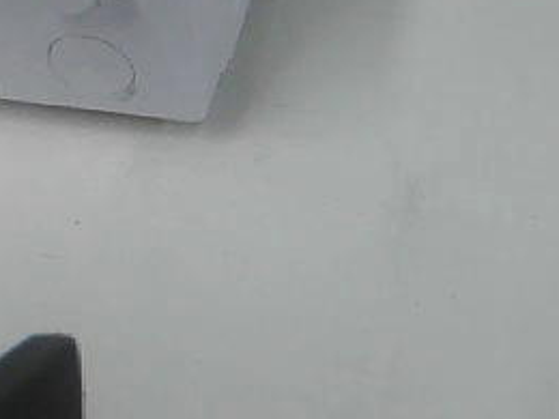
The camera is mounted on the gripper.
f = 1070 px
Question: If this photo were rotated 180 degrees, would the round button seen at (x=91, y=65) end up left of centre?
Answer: no

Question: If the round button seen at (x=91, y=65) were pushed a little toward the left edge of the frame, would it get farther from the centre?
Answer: yes

